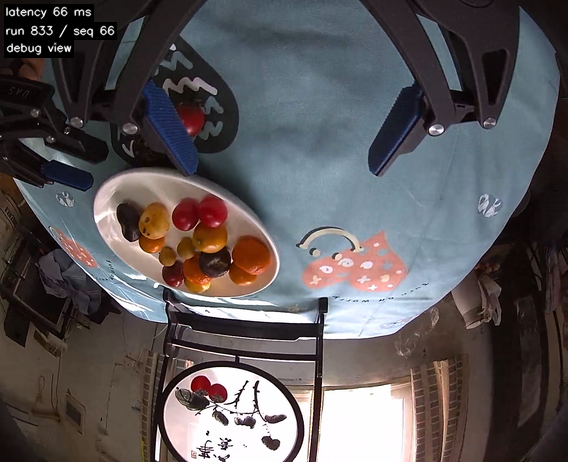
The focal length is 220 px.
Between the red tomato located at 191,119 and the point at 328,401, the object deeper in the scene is the point at 328,401.
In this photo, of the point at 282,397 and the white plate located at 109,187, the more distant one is the point at 282,397.
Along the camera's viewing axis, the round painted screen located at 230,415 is 31.9 centimetres out.
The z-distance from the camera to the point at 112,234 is 24.3 centimetres.
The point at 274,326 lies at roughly 43.8 centimetres from the camera.
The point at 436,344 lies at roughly 85.5 centimetres from the camera.
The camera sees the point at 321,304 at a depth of 39.1 centimetres.
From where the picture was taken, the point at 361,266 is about 28.7 centimetres away.
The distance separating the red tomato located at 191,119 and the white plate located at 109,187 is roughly 12.5 centimetres.
